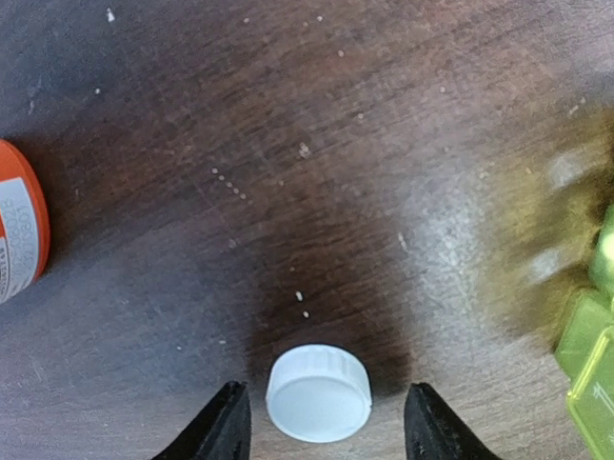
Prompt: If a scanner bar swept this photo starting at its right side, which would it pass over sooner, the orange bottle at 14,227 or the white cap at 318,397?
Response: the white cap

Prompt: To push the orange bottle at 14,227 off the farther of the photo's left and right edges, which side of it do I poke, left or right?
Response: left

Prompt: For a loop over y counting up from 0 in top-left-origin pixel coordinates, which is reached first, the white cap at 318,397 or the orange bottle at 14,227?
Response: the orange bottle

